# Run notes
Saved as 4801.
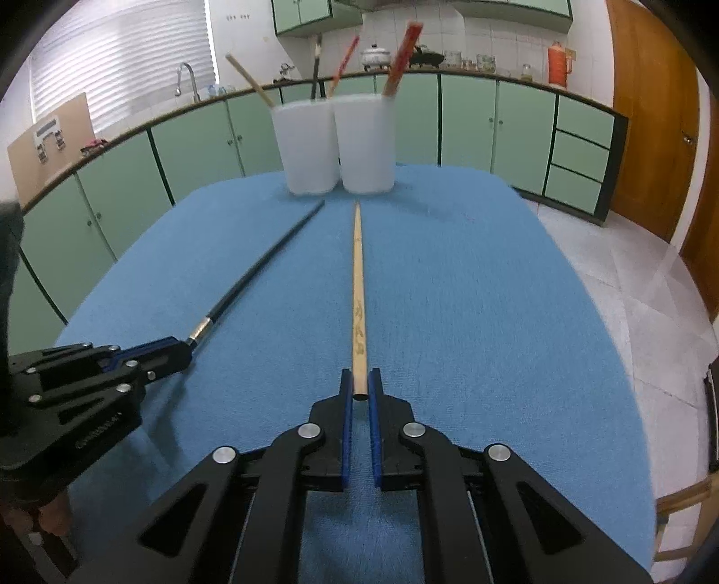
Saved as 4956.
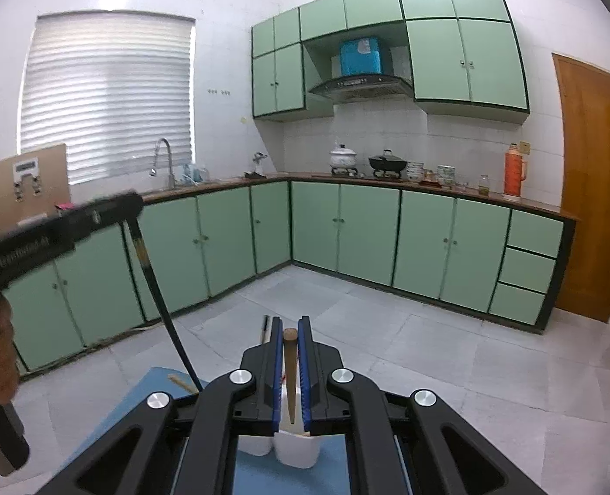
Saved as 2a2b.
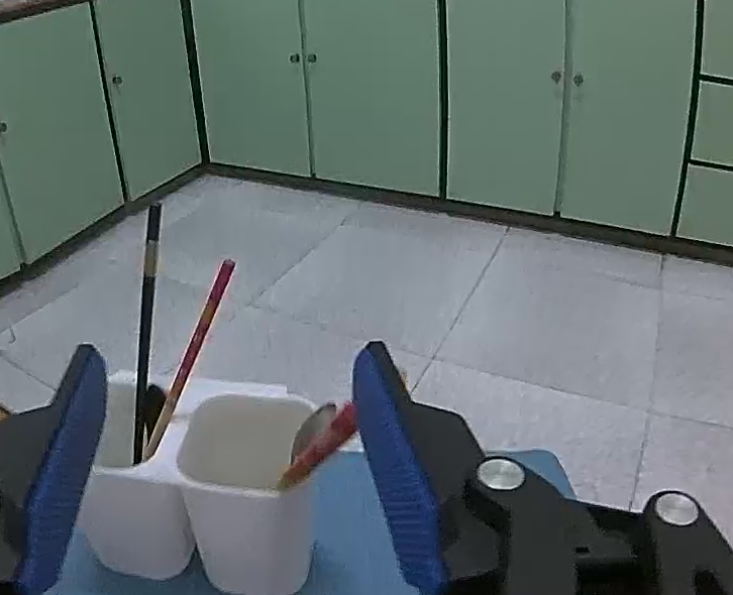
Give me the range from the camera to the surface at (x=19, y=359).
1.305 m or so.
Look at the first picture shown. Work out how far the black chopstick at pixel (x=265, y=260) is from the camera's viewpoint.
I'd estimate 0.234 m.
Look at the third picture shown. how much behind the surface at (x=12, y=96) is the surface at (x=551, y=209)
0.389 m, approximately.
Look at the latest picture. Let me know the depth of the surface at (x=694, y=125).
The camera is 1.453 m from the surface at (x=694, y=125).
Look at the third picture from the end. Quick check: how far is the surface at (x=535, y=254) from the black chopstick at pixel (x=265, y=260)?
The distance is about 0.245 m.
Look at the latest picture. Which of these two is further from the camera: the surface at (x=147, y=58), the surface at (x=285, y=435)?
I think the surface at (x=147, y=58).
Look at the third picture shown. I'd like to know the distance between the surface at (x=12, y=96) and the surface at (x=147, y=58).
Just about 0.568 m.
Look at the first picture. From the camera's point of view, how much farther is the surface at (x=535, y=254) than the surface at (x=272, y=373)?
I'd say 0.062 m.
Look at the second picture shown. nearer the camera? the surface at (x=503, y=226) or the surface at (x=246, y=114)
That's the surface at (x=503, y=226).
